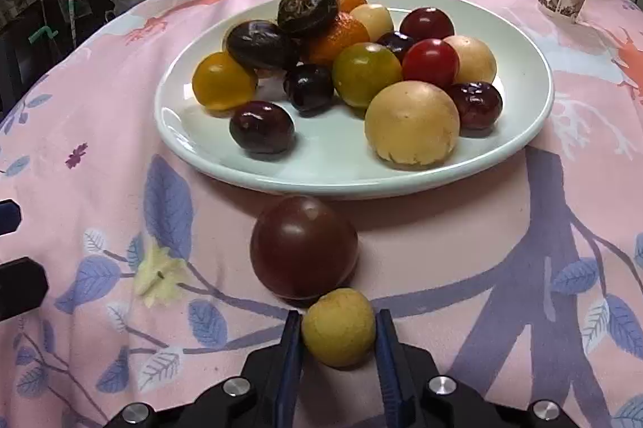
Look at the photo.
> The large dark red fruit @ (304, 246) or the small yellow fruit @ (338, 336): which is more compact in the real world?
The small yellow fruit
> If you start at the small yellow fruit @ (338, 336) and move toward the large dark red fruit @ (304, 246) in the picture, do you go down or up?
Up
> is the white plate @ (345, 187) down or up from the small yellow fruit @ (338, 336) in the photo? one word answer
Up
